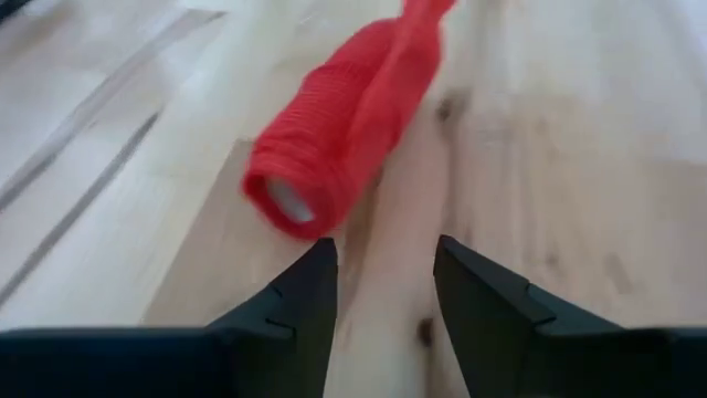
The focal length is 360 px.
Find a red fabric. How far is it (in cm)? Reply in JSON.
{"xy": [325, 144], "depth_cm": 10.4}
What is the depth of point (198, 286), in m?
0.125
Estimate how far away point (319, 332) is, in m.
0.076
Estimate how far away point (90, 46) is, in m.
0.208
